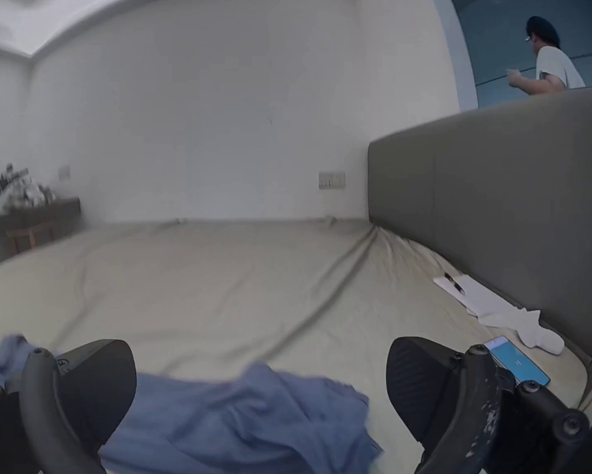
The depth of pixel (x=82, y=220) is one hundred thirty-eight centimetres.
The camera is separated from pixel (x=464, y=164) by fifty-nine centimetres.
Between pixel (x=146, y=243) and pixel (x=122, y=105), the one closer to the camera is pixel (x=146, y=243).
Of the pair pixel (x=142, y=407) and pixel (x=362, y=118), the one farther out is pixel (x=362, y=118).
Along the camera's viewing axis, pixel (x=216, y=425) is twenty-two centimetres out.
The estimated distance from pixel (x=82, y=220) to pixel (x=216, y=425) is two hundred five centimetres.
